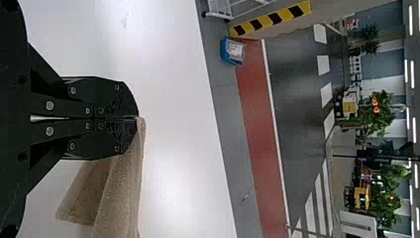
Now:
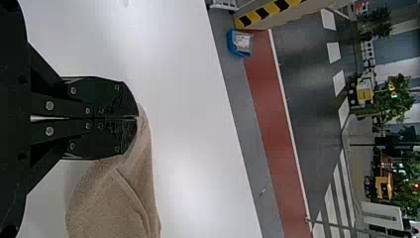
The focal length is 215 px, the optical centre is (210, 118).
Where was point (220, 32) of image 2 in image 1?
[213, 39]
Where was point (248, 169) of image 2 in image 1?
[232, 174]
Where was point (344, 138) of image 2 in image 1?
[327, 148]
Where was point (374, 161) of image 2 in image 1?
[355, 172]
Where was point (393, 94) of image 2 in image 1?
[376, 109]
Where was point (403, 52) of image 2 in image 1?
[388, 69]
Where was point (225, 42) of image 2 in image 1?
[218, 49]
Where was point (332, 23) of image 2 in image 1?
[323, 36]
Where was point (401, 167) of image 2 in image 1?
[379, 179]
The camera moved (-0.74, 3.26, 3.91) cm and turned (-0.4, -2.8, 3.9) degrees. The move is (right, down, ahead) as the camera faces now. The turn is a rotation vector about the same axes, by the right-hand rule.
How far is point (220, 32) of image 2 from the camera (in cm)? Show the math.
Match in image 1: (213, 39)
Lens distortion: small
Without the rotation = (213, 39) rotated by (0.4, 2.8, -3.9) degrees = (218, 37)
Parallax in y = 37 - 32 = 5 px, too small to triangulate
Estimated depth ≈ 199.3 cm
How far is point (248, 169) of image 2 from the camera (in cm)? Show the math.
Match in image 1: (232, 174)
Lens distortion: small
Without the rotation = (232, 174) rotated by (0.4, 2.8, -3.9) degrees = (246, 171)
Parallax in x = 246 - 248 = -2 px, too small to triangulate
Estimated depth ≈ 212.0 cm
